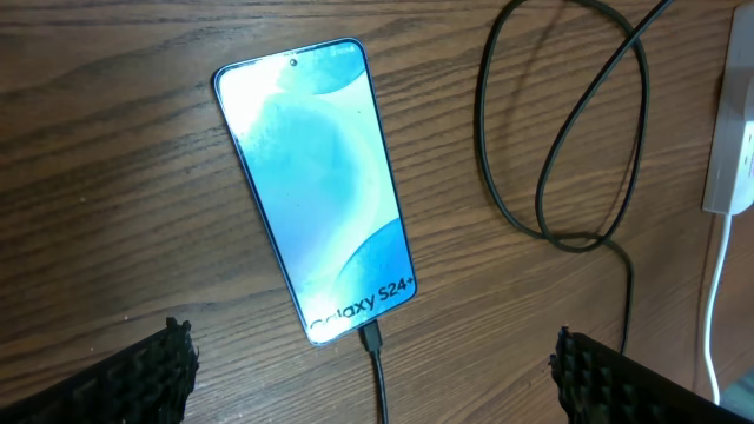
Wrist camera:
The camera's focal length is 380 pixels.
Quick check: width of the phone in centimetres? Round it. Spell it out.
seven centimetres

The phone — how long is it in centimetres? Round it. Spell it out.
sixteen centimetres

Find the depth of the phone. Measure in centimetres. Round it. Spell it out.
eighteen centimetres

